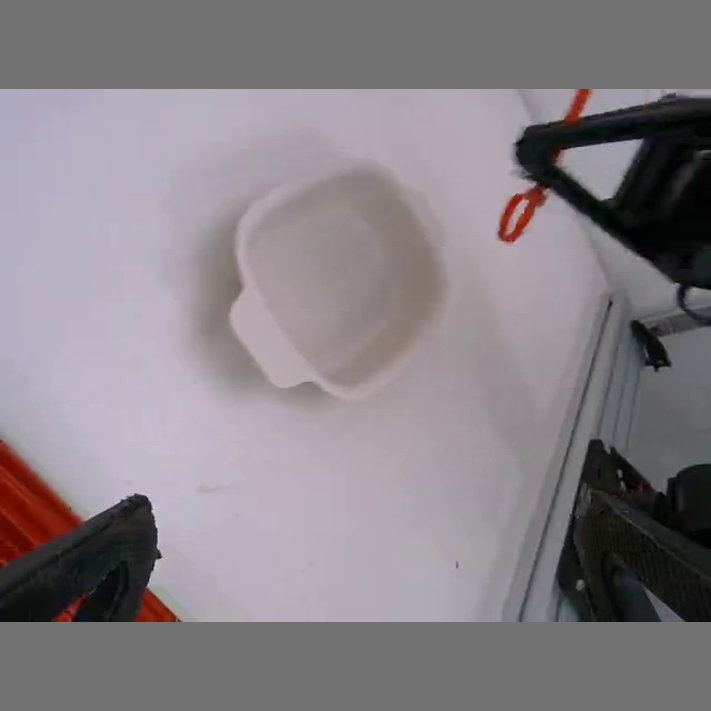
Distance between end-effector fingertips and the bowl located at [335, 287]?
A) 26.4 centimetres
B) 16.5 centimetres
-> A
